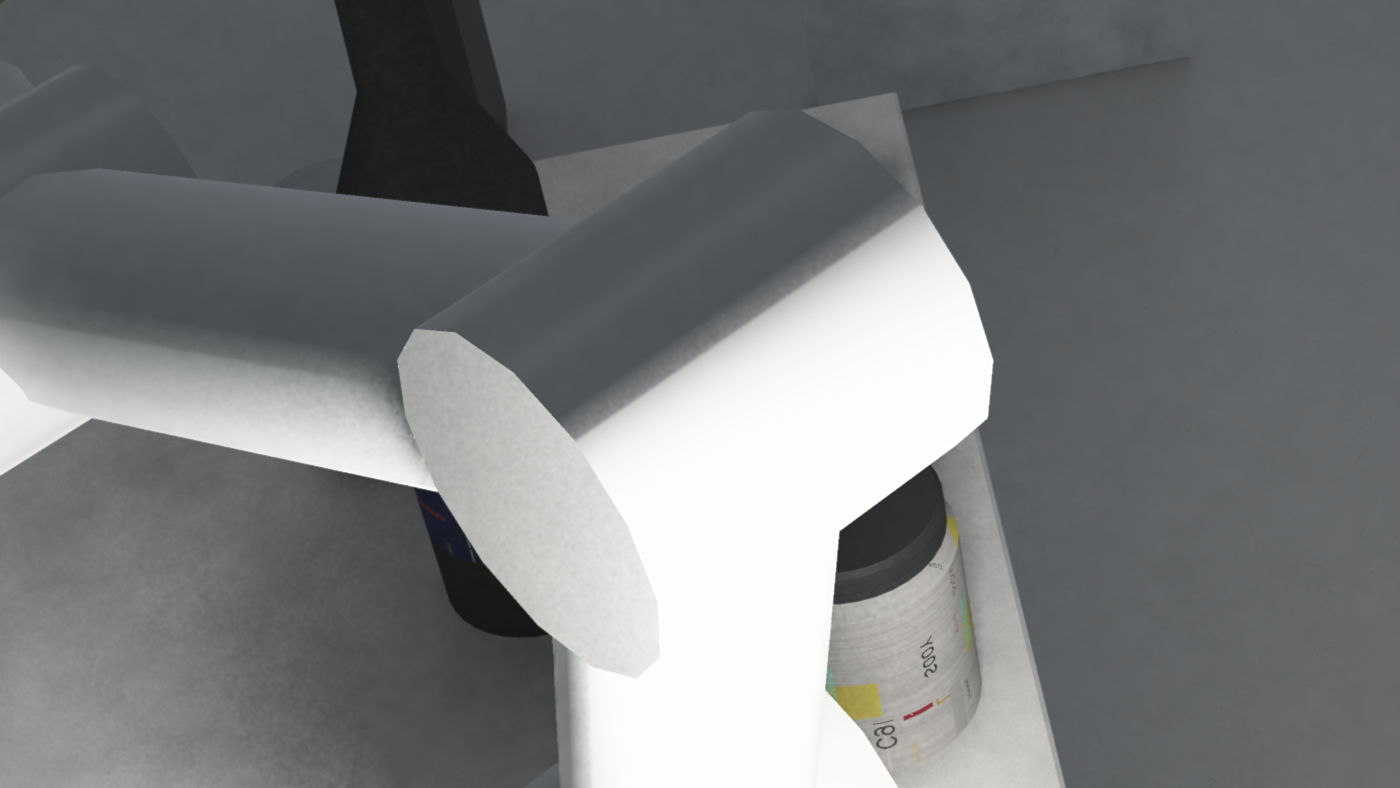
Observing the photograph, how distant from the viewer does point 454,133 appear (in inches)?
40.79

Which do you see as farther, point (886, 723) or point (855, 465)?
point (886, 723)

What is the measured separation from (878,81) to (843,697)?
195.1 centimetres

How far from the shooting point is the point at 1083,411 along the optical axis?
260.1 centimetres

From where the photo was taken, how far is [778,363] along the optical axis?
64.5 cm

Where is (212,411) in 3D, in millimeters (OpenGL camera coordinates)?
(-126, -5, -772)

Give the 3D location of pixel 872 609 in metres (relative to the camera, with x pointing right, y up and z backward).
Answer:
(0.059, -0.074, -1.024)

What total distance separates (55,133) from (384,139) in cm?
18.7

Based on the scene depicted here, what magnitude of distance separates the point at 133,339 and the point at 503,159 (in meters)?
0.288

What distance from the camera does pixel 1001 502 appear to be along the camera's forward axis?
253.3 cm

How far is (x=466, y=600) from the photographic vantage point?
1.163 meters

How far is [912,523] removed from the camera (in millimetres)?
1027

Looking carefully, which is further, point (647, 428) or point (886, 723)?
point (886, 723)

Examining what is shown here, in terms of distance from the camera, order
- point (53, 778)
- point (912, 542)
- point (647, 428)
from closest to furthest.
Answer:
point (647, 428), point (912, 542), point (53, 778)

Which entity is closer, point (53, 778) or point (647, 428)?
point (647, 428)

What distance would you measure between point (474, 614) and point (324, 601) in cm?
7.1

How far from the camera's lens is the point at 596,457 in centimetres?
62.5

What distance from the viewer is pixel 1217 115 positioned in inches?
113.73

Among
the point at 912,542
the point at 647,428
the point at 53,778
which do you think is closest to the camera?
the point at 647,428

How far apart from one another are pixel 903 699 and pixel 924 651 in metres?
0.021

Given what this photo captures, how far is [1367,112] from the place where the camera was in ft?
9.359

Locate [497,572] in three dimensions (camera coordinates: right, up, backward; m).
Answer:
(-0.047, -0.042, -0.703)
